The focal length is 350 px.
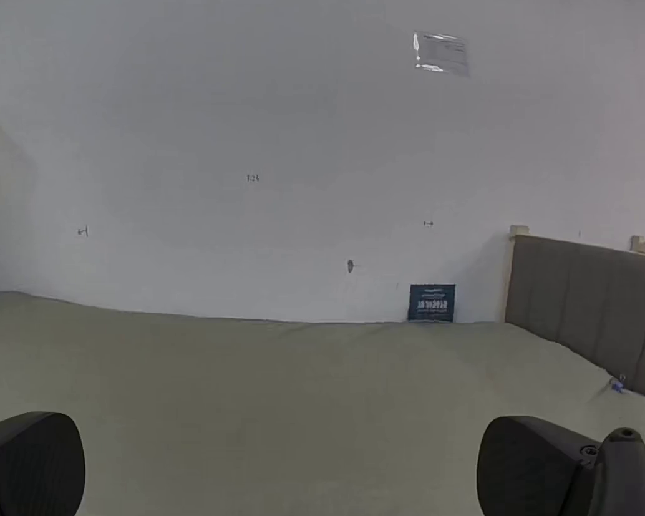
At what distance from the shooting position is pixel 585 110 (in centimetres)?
121.0

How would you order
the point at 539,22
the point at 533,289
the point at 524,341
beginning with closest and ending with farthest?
the point at 524,341 → the point at 533,289 → the point at 539,22

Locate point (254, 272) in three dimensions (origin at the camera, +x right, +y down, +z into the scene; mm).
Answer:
(-228, 49, 1171)

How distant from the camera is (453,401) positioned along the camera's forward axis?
0.641 metres

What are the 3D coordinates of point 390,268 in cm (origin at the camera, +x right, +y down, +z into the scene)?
(23.4, 3.7, 121.3)

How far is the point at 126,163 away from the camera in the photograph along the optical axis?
1.083 meters

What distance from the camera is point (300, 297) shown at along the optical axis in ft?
3.923

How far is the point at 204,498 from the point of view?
36.7 cm

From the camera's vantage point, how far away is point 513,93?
1.175 metres

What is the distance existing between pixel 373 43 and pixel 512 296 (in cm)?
100.9

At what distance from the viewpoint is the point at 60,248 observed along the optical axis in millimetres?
1097

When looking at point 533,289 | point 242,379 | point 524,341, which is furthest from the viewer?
point 533,289

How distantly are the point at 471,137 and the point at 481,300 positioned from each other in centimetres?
60.0

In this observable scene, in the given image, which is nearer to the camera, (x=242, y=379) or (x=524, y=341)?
(x=242, y=379)

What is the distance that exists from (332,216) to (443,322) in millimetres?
529

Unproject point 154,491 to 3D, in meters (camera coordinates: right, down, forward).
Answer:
(-0.208, 0.306, 0.360)

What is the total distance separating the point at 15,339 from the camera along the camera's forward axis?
2.252 feet

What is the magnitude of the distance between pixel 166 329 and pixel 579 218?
1.638m

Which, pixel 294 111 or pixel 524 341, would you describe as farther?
pixel 294 111

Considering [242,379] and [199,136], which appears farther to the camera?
[199,136]

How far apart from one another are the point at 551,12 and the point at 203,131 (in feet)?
5.296

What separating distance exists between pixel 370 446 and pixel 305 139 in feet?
3.075

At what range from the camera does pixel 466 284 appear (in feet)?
4.093
